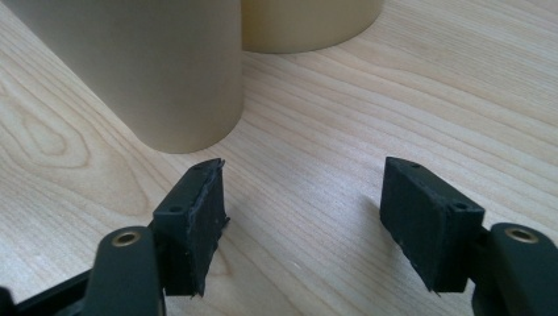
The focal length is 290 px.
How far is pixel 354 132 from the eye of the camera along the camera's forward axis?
0.419 feet

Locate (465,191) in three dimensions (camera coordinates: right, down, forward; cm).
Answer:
(7.4, 1.3, 11.3)

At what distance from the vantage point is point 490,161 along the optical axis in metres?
0.120

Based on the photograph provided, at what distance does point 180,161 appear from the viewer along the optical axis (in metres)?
0.120

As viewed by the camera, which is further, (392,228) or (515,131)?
(515,131)

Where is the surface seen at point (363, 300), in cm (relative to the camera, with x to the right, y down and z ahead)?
(2.8, 4.7, 9.3)

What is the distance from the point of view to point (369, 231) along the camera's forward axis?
10.5 cm

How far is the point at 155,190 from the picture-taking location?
11.4 cm

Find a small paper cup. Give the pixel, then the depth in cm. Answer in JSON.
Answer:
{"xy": [152, 65], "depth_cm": 7.9}

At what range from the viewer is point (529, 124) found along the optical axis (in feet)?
0.425

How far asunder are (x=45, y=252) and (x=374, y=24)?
0.625ft

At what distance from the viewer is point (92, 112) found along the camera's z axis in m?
0.134

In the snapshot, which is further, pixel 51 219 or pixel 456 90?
pixel 456 90

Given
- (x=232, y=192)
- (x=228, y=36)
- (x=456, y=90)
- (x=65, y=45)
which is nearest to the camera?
(x=65, y=45)

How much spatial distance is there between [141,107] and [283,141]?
0.189 ft

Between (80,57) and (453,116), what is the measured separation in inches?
5.72

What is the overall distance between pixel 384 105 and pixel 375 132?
17 mm

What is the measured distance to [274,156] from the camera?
12.2cm
